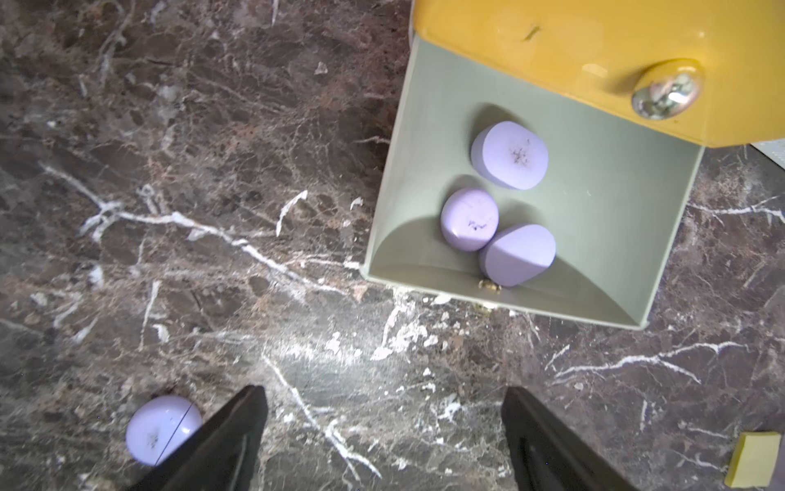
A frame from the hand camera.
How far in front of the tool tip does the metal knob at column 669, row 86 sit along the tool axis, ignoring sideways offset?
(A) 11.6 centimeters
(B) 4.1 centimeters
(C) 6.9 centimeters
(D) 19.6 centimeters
(C) 6.9 centimeters
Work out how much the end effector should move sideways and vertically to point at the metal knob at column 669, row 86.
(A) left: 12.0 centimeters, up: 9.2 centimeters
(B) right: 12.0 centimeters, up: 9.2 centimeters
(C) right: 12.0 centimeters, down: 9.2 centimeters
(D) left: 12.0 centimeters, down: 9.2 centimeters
(B) right: 12.0 centimeters, up: 9.2 centimeters
